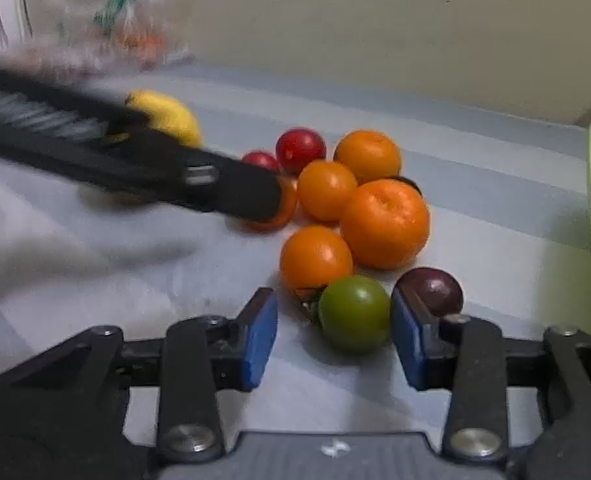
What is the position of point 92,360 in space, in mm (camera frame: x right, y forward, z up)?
(-36, 75, -22)

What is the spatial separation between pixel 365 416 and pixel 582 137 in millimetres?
289

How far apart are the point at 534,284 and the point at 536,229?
0.047 meters

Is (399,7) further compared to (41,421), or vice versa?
(399,7)

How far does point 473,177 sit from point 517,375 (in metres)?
0.239

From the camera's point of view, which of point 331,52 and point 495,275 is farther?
point 331,52

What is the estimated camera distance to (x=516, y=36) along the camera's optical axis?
0.312 meters

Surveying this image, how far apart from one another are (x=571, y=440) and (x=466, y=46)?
0.361 metres

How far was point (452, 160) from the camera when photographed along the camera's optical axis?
318 millimetres

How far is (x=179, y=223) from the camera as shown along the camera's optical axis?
0.984 feet

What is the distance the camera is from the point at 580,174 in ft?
0.923

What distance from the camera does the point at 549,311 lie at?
19.9 cm

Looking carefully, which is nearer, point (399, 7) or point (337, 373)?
point (337, 373)

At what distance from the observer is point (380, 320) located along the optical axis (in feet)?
0.577

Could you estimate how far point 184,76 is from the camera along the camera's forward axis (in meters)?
0.525

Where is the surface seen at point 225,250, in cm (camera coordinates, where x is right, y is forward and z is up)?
(-4.1, 27.2, -0.7)

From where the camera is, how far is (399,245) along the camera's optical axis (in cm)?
21.0

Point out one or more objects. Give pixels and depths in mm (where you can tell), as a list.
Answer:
- dark tomato (431,289)
- green tomato (355,312): 176 mm
